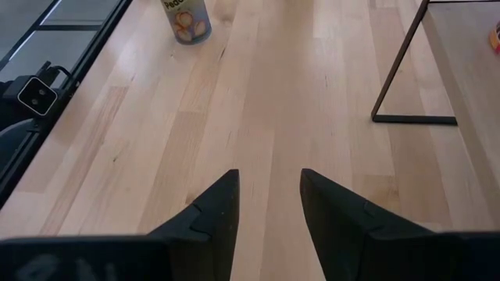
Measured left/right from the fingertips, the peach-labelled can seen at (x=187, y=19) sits 11.0 centimetres to the left.
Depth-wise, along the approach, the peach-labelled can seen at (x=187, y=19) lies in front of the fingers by 34.6 centimetres.
